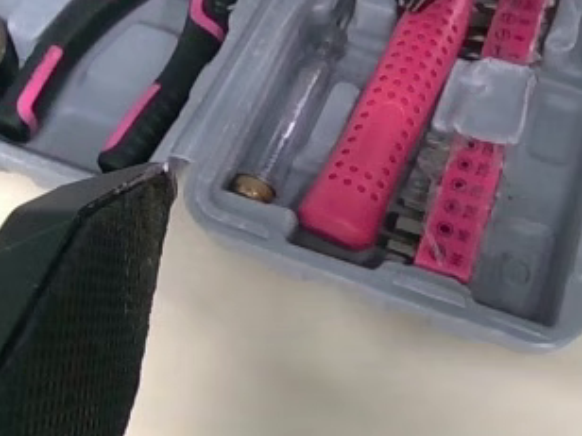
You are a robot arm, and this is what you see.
Depth of the spot at x=65, y=397 from the viewer?
A: 120 mm
B: 27 mm
C: 73 mm
D: 44 mm
C
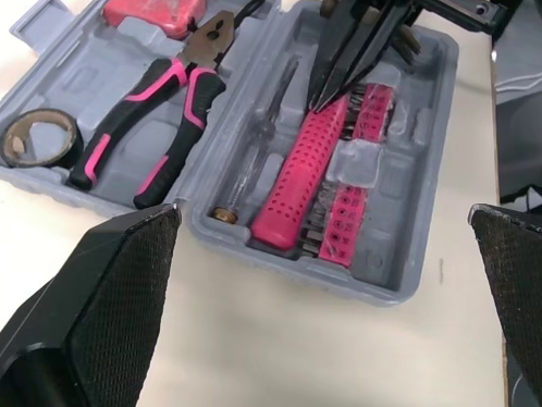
Depth of the spot at x=313, y=188 from the viewer?
A: 239 mm
B: 343 mm
A
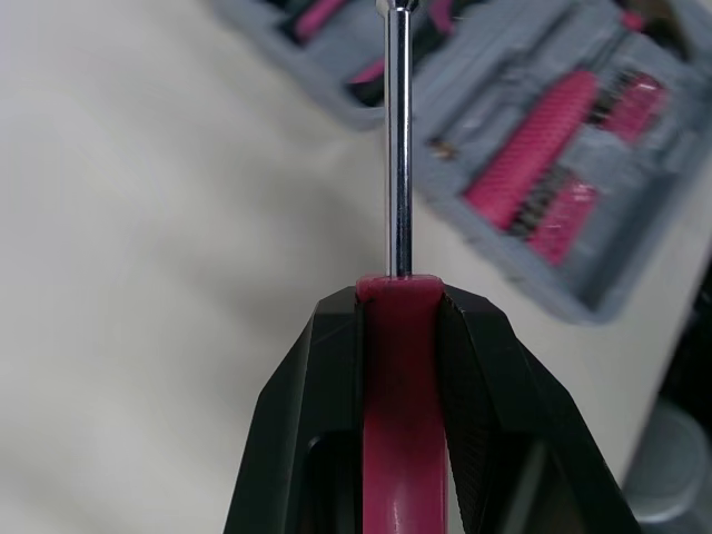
Depth of the spot at x=284, y=22 from the viewer?
A: 306 mm
B: 184 mm
B
